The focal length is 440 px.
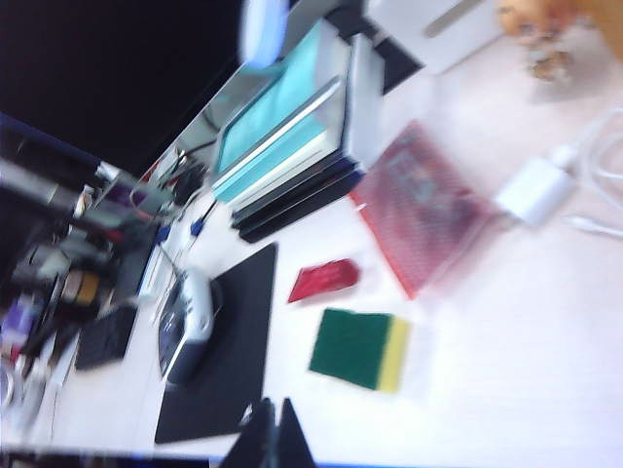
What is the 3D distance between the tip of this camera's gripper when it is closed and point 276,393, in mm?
483

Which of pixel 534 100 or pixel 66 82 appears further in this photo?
pixel 66 82

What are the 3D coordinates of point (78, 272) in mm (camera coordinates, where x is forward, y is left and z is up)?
(1395, 748, -125)

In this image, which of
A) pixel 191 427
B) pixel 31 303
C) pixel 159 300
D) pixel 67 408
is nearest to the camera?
pixel 191 427

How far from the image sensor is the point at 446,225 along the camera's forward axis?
1.297 ft

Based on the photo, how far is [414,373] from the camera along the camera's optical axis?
1.321 ft

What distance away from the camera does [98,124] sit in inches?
25.67

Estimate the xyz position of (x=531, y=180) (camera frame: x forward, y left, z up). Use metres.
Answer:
(0.355, -0.171, 0.041)

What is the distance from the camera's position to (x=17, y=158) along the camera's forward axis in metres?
1.217

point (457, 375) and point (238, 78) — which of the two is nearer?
point (457, 375)

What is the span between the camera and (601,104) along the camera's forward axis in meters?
0.360

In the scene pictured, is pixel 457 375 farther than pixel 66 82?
No

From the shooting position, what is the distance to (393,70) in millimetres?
617

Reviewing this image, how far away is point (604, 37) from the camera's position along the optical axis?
33.0 centimetres

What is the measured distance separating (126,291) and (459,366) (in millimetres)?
1086

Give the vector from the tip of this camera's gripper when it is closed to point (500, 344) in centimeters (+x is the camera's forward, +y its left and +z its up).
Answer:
(25.3, -15.3, -5.1)

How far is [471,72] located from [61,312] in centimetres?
138.0

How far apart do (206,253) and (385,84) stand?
1.626 feet

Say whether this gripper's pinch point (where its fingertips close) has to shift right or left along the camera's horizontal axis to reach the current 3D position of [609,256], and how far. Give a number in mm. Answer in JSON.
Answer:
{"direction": "right", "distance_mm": 214}

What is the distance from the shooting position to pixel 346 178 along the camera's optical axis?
569 mm

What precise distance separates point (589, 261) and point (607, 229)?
26mm

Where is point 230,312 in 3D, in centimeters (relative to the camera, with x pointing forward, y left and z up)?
(72.7, 14.3, -13.1)

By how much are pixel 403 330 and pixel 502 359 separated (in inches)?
3.85

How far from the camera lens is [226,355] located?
2.240 feet

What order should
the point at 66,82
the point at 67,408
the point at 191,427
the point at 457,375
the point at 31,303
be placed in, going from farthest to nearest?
the point at 31,303, the point at 67,408, the point at 191,427, the point at 66,82, the point at 457,375

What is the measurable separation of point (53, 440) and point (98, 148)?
3.488 ft

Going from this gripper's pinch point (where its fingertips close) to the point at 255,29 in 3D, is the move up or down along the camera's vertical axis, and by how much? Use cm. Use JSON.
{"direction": "up", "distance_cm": 18.0}
